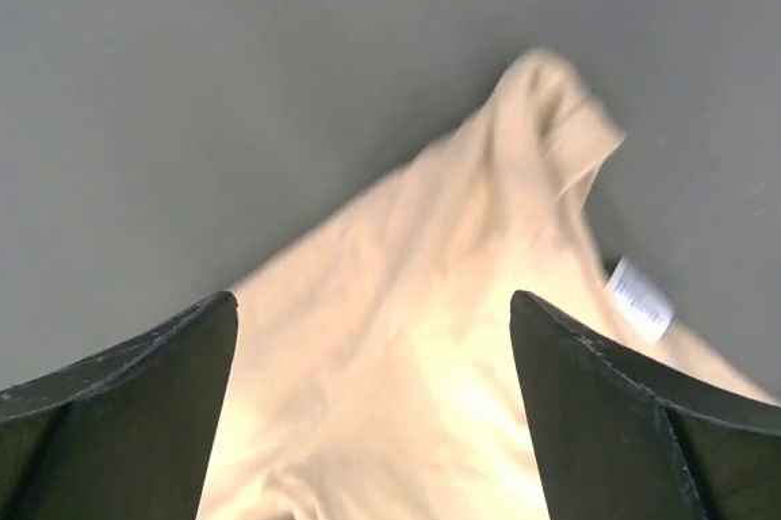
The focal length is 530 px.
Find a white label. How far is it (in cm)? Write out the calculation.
Pixel: (646, 308)
Endpoints: (612, 274), (666, 329)
Size in pixels = √((666 - 612)² + (329 - 274)²) = 77 px
True size ≈ 3.2 cm
Distance from the camera = focal length · true size / size in pixels = 530 · 3.2 / 77 = 22.0 cm
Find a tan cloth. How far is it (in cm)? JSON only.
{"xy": [372, 432], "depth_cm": 26.0}
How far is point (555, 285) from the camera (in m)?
0.229
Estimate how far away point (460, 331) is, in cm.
25.1
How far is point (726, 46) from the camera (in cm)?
22.6
